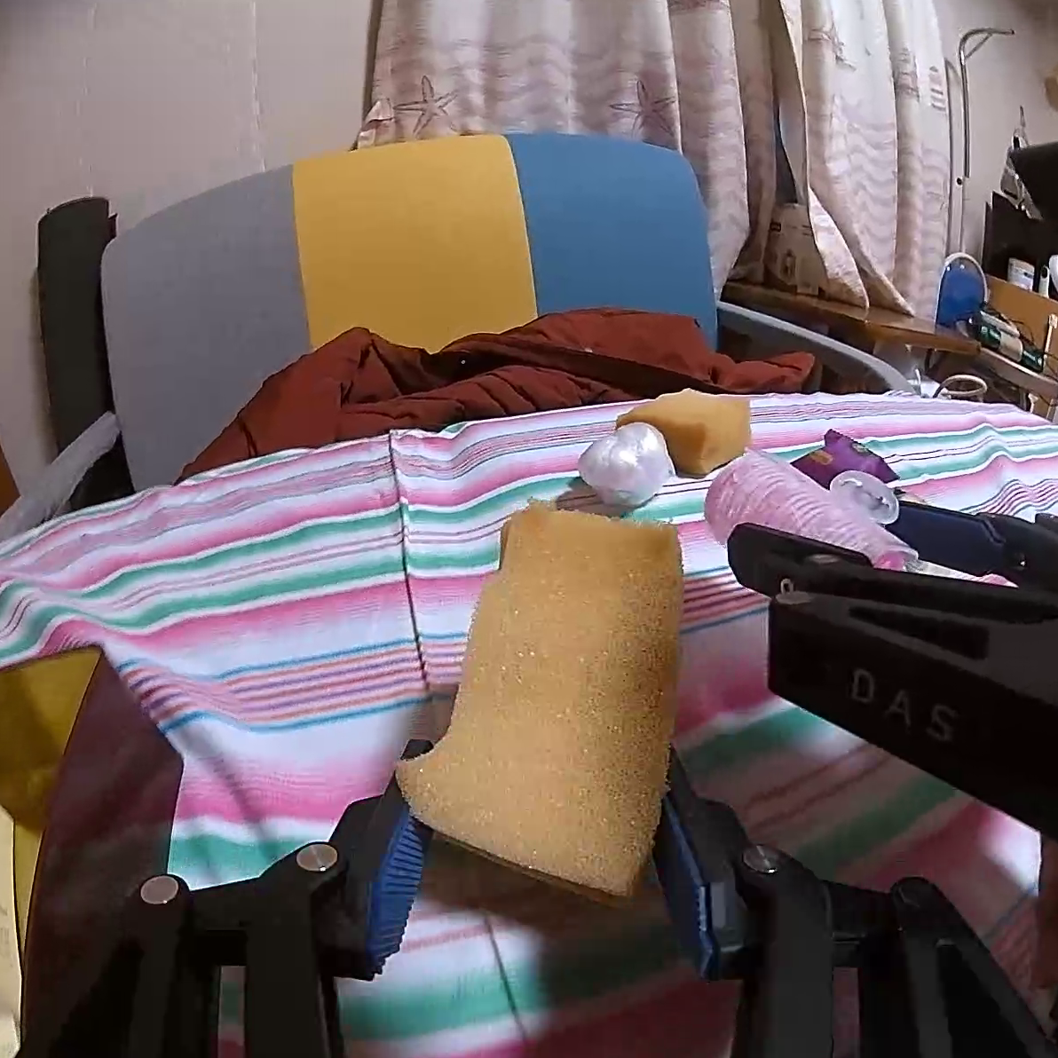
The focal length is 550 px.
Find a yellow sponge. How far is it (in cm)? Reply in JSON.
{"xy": [548, 770], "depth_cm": 9.3}
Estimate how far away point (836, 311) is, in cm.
85.5
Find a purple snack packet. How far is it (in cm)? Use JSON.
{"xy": [839, 453], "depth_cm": 26.4}
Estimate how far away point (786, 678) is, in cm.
9.5
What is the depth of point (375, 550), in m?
0.243
